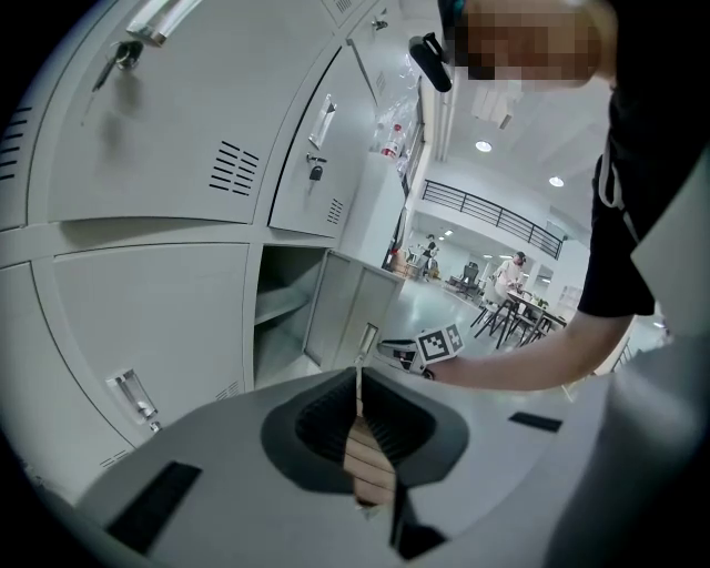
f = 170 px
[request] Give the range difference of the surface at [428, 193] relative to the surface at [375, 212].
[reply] 457.6 cm
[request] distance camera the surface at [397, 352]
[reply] 37.4 cm
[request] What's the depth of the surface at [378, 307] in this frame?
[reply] 44.0 cm
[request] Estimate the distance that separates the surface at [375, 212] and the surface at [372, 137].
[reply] 25.4 cm
